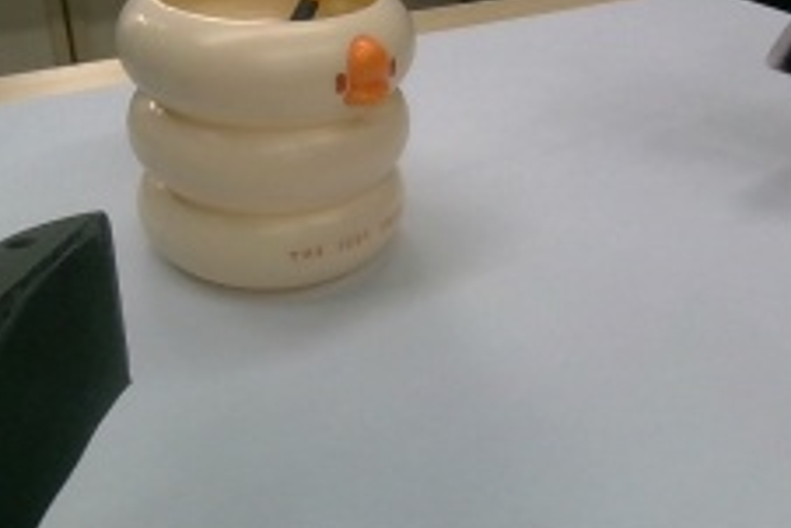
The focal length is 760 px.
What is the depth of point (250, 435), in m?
0.22
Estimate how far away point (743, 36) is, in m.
0.57
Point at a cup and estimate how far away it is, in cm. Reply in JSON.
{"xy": [267, 120], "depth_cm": 23.7}
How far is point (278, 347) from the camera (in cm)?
25.3
